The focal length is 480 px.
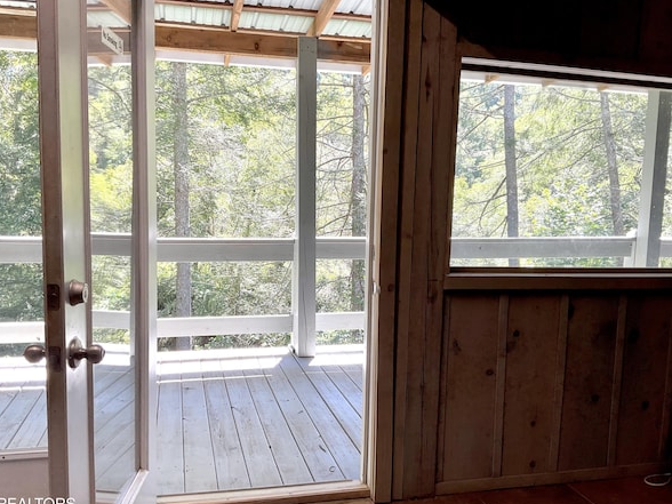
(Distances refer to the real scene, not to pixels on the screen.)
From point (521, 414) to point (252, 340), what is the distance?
20.8 feet

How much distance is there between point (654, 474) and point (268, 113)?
6601mm

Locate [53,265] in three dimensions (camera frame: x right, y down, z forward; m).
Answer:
(-0.61, 0.03, 1.03)

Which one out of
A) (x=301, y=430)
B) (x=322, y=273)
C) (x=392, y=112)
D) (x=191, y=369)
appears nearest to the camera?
(x=392, y=112)

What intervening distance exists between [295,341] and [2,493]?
8.22 feet

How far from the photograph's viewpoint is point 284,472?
229 cm

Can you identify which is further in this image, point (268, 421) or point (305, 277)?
point (305, 277)

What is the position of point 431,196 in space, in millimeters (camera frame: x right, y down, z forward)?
(389, -228, 1982)

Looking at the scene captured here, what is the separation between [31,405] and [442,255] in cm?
187

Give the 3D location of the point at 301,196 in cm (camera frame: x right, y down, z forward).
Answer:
(-28, -45, 387)

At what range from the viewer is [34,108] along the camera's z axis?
1.79 meters

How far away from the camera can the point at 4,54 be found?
71.4 inches

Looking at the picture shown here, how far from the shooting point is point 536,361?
2.18 metres

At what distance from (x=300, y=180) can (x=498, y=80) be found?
2.00m

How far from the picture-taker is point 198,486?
2135 mm

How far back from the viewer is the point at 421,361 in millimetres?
2046

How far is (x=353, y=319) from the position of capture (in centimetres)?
449

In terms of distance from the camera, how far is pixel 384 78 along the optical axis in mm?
1911

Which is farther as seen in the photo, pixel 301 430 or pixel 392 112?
pixel 301 430

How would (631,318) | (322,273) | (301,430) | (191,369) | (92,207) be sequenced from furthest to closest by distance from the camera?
(322,273)
(191,369)
(301,430)
(631,318)
(92,207)

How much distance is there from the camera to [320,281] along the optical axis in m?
8.17

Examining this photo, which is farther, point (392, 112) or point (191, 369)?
point (191, 369)

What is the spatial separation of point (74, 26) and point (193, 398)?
8.37ft
